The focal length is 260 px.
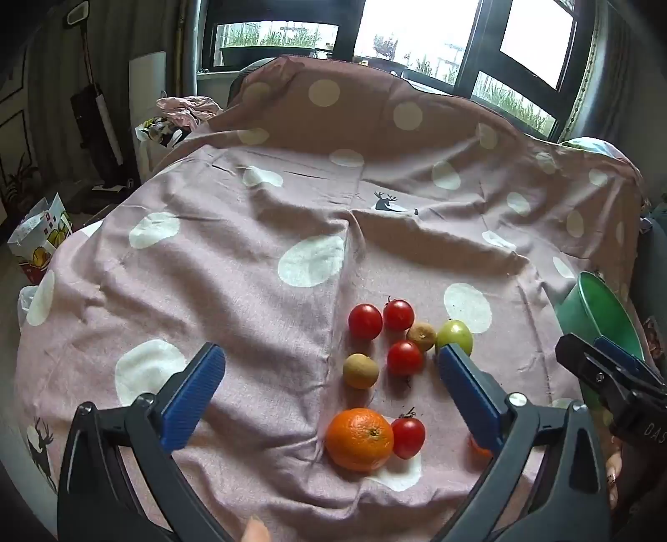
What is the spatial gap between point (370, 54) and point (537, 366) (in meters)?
1.30

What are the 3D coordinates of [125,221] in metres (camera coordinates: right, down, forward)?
(-0.266, -0.066, 0.241)

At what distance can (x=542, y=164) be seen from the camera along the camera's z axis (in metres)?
0.44

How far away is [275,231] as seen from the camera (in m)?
0.27

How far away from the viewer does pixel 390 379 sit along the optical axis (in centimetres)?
18.7

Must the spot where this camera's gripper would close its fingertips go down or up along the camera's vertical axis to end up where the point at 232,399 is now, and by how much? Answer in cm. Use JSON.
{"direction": "down", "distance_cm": 4.3}

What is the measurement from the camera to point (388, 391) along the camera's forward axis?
0.18 meters

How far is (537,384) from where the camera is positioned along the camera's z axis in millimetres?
183

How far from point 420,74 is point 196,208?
1.21 m

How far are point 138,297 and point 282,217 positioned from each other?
0.568 feet

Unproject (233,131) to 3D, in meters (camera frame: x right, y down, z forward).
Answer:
(-0.198, -0.279, 0.419)

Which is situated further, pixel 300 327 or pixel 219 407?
pixel 300 327

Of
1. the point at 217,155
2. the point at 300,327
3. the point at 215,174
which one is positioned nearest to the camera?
the point at 300,327

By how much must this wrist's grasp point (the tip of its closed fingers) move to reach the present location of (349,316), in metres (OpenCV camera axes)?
(0.012, 0.000, 0.077)

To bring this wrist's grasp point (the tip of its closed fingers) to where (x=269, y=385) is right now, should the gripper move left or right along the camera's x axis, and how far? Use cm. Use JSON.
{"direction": "left", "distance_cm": 4.2}

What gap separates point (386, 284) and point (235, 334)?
0.508 ft

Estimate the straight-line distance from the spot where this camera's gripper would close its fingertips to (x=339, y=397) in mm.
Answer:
67

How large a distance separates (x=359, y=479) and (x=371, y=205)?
328 millimetres

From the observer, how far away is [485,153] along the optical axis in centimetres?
45.5

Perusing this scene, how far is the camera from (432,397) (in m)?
0.18

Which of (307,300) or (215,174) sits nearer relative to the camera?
(307,300)

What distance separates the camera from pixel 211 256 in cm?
23.4

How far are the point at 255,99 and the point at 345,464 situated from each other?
0.60 meters

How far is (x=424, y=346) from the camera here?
0.639 feet

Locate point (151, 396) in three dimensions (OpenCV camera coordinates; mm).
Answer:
(-61, 41, 61)

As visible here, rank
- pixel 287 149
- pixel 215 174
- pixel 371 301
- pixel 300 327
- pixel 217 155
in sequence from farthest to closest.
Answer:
pixel 287 149 → pixel 217 155 → pixel 215 174 → pixel 371 301 → pixel 300 327

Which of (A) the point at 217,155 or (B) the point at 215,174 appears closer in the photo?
(B) the point at 215,174
